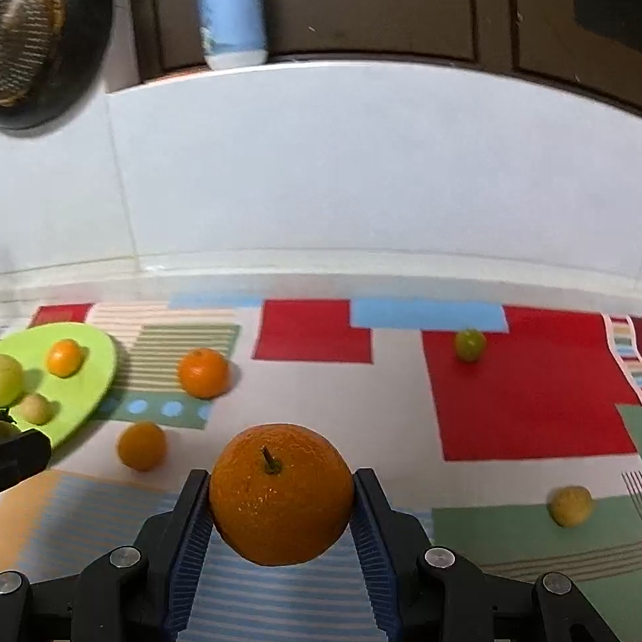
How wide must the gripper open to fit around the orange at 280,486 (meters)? Just about 0.04 m.
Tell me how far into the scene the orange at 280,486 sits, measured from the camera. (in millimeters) 97 mm from the camera.
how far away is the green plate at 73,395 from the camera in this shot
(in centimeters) It's 32 cm away.
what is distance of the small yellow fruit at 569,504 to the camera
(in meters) Maybe 0.19 m.
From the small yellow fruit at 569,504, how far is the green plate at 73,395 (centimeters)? Looks like 38 cm.
